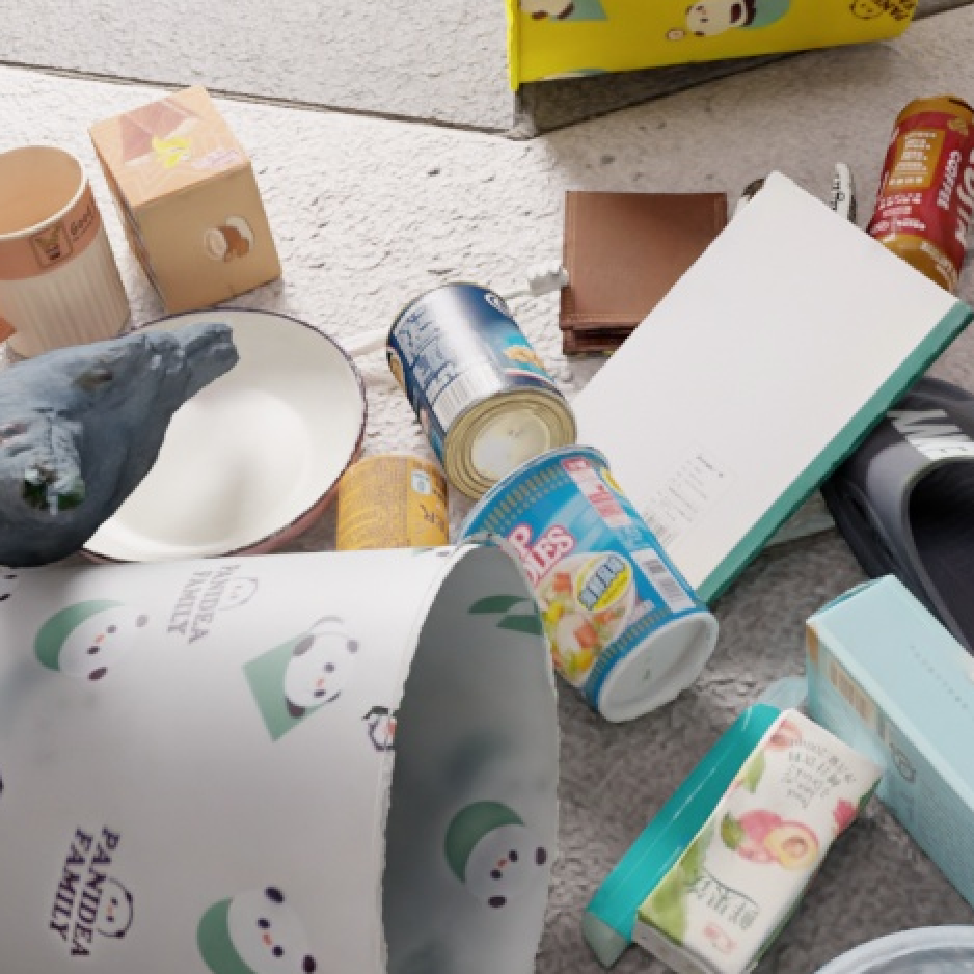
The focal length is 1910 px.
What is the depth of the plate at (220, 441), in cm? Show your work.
Opposite edges: (86, 551), (351, 361)
Real span ≈ 18.1 cm
Span in the image = √((351 - 86)² + (551 - 361)²) = 326 px
Depth = focal length × real span / span in the image = 1910 × 18.1 / 326 = 106.0 cm
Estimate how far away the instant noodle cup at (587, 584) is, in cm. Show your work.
Opposite edges: (513, 471), (678, 695)
Real span ≈ 13.5 cm
Span in the image = √((678 - 513)² + (695 - 471)²) = 278 px
Depth = focal length × real span / span in the image = 1910 × 13.5 / 278 = 92.8 cm
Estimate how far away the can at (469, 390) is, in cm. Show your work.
Opposite edges: (420, 295), (519, 468)
Real span ≈ 10.7 cm
Span in the image = √((519 - 420)² + (468 - 295)²) = 199 px
Depth = focal length × real span / span in the image = 1910 × 10.7 / 199 = 102.7 cm
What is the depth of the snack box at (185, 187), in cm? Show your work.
Opposite edges: (152, 101), (226, 301)
Real span ≈ 13.1 cm
Span in the image = √((226 - 152)² + (301 - 101)²) = 213 px
Depth = focal length × real span / span in the image = 1910 × 13.1 / 213 = 117.5 cm
